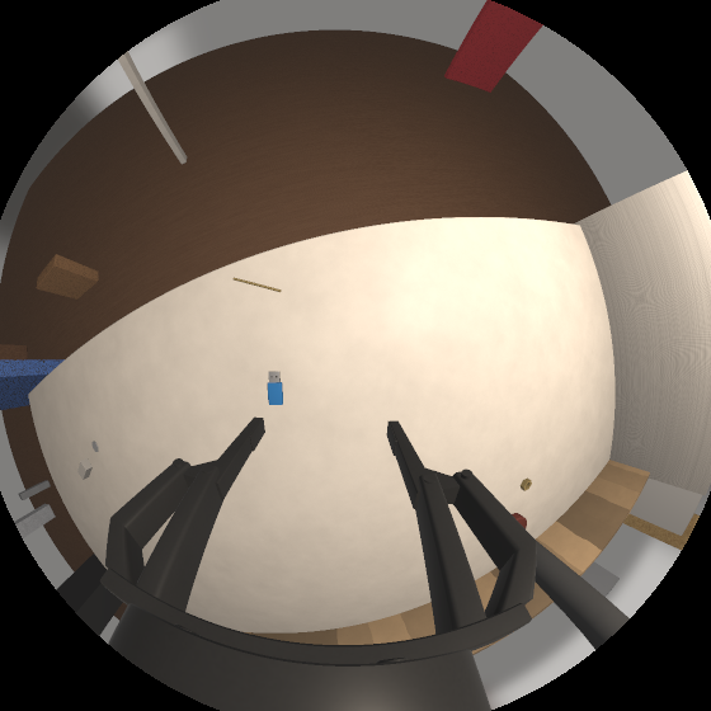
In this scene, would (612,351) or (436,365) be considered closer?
(436,365)

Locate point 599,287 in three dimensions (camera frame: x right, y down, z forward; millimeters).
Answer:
(605, -168, 343)

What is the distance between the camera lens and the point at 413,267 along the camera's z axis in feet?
0.882

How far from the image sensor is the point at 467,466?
10.98 inches

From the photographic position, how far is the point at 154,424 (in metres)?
0.222

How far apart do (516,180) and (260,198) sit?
5.485 feet

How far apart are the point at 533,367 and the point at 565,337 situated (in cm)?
11.8

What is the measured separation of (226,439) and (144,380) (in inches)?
5.60

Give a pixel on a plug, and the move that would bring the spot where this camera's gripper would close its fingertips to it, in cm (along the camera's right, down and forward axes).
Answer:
[274, 389], offset (-6.9, -0.4, 11.5)

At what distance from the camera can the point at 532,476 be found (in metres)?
0.300

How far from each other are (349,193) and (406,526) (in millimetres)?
1181

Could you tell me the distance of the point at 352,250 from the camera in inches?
10.19

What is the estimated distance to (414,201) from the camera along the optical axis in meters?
0.956

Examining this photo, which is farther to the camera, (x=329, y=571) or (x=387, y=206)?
(x=387, y=206)

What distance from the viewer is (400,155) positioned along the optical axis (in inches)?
37.52

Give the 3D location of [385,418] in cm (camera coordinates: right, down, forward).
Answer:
(3.4, 7.2, 26.3)

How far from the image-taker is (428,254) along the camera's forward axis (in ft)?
0.893
